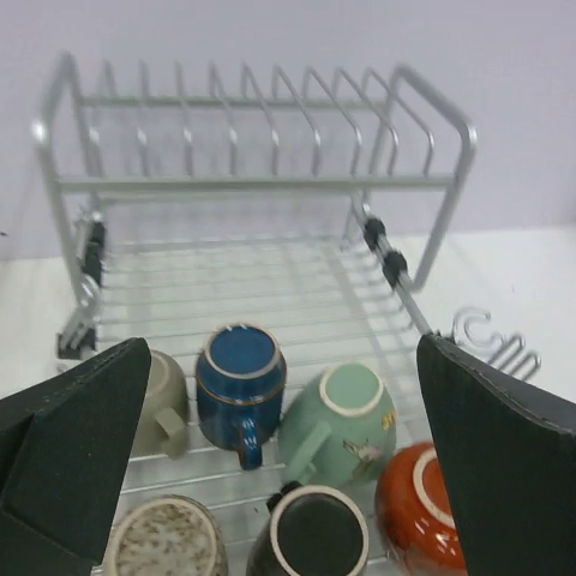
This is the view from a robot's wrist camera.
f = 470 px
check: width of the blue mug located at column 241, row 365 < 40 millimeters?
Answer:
No
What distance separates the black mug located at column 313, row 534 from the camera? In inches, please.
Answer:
It's 9.1 inches away.
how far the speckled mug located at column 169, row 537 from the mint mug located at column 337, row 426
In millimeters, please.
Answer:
Estimated: 121 millimeters.
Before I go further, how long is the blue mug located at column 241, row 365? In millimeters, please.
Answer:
My estimate is 90 millimeters.
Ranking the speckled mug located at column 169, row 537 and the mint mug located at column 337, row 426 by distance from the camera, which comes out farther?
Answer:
The mint mug is further away.
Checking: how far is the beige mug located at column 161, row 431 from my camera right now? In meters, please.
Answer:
0.320 meters, roughly.
